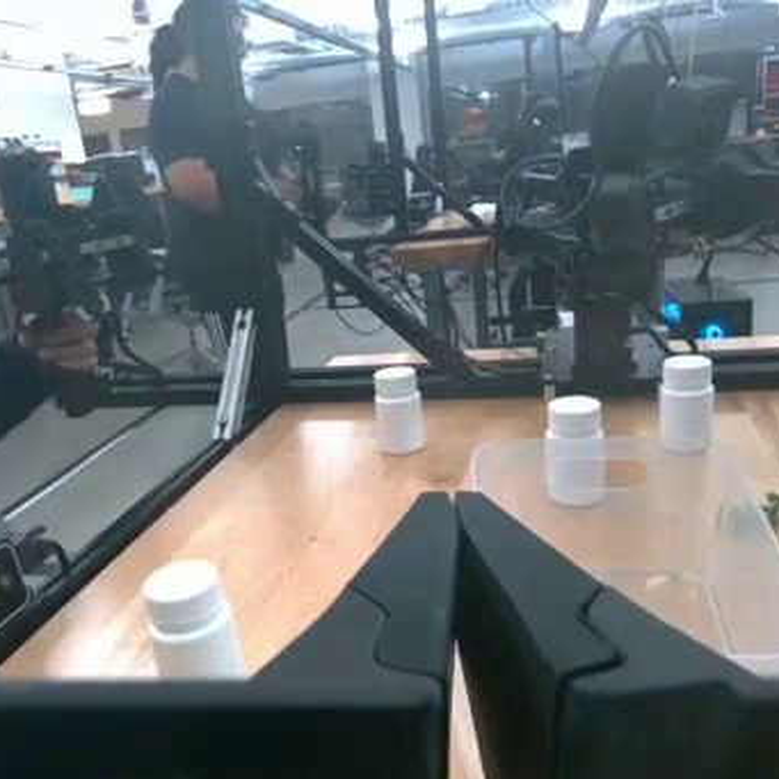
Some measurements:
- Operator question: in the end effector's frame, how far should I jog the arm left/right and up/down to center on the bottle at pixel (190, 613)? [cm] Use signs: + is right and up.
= -10.1, -14.8
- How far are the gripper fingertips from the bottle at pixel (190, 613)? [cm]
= 25.8
